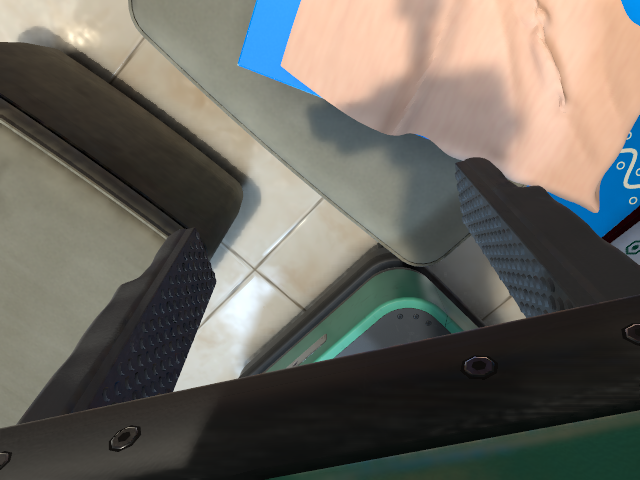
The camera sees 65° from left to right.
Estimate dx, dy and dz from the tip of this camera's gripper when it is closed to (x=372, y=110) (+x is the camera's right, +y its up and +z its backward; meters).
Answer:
(0.036, 0.091, -0.190)

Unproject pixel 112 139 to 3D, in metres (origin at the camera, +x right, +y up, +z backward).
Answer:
(-0.269, 0.130, -0.656)

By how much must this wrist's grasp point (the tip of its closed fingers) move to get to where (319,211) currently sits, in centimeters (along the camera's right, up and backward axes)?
(-0.4, 4.7, -74.4)

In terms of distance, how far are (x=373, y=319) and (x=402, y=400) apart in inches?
26.13

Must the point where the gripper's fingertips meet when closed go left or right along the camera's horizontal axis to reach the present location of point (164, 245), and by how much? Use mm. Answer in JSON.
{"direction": "left", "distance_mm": 57}

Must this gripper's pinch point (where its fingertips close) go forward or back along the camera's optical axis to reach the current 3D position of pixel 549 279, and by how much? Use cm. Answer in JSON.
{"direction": "back", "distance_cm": 8.5}

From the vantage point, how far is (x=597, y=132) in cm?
37.7

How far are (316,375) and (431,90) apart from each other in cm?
33.2

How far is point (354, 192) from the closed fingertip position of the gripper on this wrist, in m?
0.34

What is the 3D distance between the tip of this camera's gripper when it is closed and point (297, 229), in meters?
0.76

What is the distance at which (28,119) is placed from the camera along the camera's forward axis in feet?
1.81

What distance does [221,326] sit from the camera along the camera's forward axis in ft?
3.34

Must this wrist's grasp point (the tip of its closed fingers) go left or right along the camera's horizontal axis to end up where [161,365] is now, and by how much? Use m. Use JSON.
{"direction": "left", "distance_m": 0.046}

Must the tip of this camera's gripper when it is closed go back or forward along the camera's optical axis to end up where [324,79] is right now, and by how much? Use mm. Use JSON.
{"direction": "forward", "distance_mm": 182}

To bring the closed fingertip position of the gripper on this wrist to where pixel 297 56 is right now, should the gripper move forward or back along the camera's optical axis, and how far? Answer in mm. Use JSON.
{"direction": "forward", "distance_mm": 178}

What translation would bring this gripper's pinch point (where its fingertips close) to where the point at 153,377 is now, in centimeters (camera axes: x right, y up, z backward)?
(-4.6, -4.1, 5.6)

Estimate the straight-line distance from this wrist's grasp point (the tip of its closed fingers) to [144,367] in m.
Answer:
0.08

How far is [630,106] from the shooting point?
36.9 cm

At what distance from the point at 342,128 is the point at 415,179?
8.9 cm

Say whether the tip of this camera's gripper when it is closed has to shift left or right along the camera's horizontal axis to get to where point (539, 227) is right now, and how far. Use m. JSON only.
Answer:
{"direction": "right", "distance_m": 0.047}
